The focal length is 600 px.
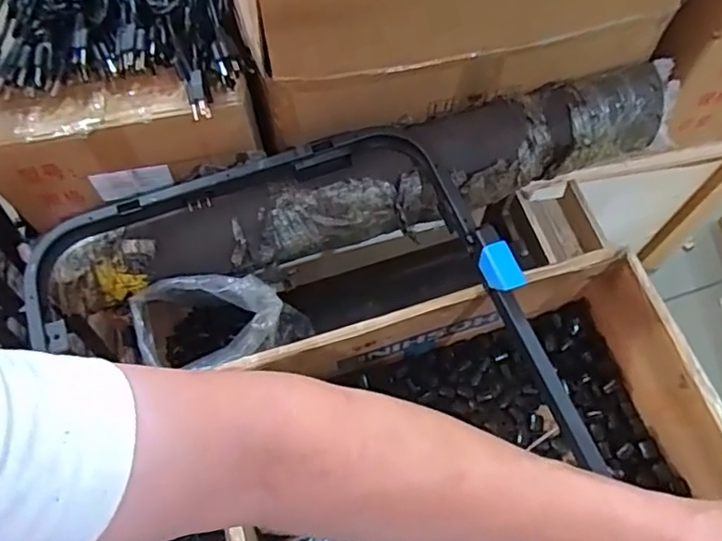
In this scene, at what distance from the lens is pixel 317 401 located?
355 millimetres

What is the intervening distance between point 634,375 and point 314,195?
0.466 metres

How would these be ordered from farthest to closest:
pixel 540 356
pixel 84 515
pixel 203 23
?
pixel 203 23
pixel 540 356
pixel 84 515

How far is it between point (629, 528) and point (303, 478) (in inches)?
7.87

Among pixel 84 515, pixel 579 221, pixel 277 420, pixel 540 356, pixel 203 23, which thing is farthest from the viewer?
pixel 579 221

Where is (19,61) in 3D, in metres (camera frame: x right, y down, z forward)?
(-0.397, -0.243, 0.700)

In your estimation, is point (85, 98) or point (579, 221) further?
point (579, 221)

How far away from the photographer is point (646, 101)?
0.811 metres

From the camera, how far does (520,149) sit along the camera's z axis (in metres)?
0.786

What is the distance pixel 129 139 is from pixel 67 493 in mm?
557

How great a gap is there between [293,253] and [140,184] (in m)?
0.233

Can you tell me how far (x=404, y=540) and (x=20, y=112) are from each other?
25.85 inches

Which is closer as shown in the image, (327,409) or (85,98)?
(327,409)

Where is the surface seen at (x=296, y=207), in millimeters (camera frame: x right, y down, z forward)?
(-79, -78, 740)

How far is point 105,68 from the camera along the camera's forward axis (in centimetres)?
74.2

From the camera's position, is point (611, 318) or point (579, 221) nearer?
point (611, 318)

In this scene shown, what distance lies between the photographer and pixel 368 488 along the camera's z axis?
347mm

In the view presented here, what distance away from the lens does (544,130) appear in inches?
31.16

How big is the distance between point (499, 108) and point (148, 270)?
1.642 ft

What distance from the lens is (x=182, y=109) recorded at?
28.22 inches

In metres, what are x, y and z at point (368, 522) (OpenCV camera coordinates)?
(0.005, 0.153, 0.363)

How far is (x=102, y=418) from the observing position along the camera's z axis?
10.99 inches

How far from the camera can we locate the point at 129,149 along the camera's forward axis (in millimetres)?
747
